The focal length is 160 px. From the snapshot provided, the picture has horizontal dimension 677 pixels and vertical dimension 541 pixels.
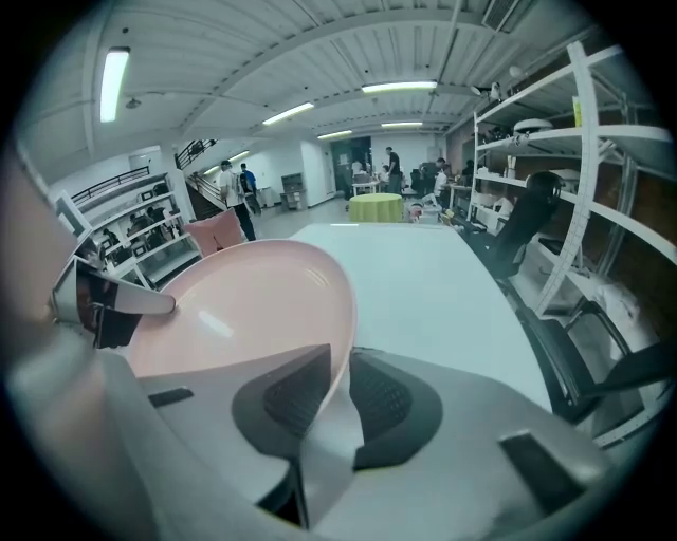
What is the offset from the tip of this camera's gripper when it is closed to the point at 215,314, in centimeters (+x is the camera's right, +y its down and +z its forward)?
(-13.6, 0.2, 4.7)

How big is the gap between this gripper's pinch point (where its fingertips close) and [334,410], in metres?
0.103

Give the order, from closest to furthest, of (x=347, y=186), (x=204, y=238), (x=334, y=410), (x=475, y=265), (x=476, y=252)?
1. (x=334, y=410)
2. (x=475, y=265)
3. (x=476, y=252)
4. (x=204, y=238)
5. (x=347, y=186)

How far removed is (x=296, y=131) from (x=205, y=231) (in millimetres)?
4696

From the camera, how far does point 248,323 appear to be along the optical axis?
0.502ft

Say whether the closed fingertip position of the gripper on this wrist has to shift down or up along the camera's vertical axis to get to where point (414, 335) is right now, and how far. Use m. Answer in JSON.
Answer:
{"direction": "down", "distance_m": 0.043}

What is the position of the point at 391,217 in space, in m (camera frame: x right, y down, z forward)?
(0.562, -0.523, 1.588)

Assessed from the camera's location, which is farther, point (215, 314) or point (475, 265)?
point (475, 265)

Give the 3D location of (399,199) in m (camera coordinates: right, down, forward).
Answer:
(0.659, -0.734, 1.588)

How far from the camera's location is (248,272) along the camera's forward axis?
0.187 metres

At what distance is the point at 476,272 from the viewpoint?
0.951 ft

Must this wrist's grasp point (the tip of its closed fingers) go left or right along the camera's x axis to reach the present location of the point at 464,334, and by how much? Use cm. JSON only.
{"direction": "right", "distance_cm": 18.8}

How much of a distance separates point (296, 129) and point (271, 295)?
237.69 inches

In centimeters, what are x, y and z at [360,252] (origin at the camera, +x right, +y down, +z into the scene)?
(5.9, -4.0, 43.1)

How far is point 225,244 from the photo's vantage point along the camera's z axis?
1.765 metres

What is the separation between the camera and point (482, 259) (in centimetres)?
93.0

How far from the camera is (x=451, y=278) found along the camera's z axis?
287 mm

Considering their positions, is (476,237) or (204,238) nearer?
(476,237)

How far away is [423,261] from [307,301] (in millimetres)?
310

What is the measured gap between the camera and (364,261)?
38.2 centimetres

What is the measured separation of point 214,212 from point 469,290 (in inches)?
300.77

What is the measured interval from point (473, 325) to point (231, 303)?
333 millimetres

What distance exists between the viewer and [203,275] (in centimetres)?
16.5

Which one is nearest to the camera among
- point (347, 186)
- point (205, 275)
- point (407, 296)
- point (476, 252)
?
point (205, 275)

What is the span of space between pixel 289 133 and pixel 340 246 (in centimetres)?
588.9

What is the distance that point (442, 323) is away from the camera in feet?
0.676

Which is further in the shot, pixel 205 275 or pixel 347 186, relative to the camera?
pixel 347 186
